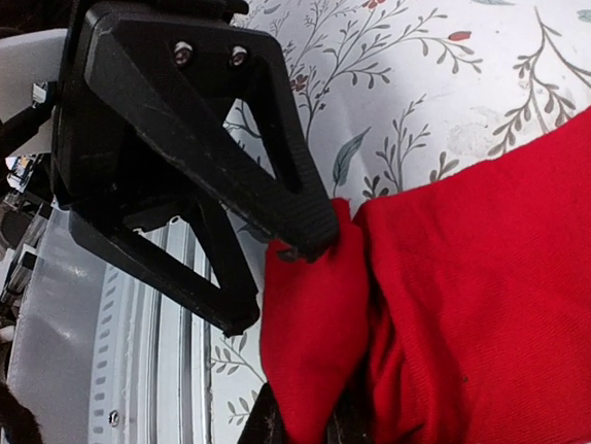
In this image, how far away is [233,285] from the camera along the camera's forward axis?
0.395 feet

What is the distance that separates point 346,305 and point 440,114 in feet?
0.267

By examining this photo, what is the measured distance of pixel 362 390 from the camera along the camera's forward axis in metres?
0.087

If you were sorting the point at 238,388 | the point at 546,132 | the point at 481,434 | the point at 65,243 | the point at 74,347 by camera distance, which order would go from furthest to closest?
the point at 65,243 → the point at 74,347 → the point at 238,388 → the point at 546,132 → the point at 481,434

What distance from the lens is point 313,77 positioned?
0.610ft

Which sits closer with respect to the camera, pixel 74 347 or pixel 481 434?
pixel 481 434

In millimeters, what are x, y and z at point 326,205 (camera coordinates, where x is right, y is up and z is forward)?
(8, 4, 95)

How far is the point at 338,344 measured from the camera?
0.086 meters

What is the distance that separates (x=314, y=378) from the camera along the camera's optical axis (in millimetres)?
79

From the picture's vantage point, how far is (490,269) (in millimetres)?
85

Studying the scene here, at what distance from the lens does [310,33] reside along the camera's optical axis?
215mm

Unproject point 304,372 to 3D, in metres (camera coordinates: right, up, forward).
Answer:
(0.002, -0.036, 0.080)

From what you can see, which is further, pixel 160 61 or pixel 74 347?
pixel 74 347

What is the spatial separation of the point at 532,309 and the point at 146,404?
0.176 metres

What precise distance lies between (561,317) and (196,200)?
0.133m

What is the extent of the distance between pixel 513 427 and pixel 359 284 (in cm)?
5.7

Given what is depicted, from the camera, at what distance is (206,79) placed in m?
0.097

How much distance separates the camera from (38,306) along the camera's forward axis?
382 mm

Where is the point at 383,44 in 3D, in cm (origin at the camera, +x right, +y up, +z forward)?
(4.5, 9.1, 16.2)

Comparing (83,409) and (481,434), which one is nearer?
(481,434)

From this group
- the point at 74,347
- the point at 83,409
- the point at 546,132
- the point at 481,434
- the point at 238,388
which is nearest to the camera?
the point at 481,434

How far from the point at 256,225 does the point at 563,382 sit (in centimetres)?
8.5

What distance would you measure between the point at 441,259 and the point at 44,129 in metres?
0.144
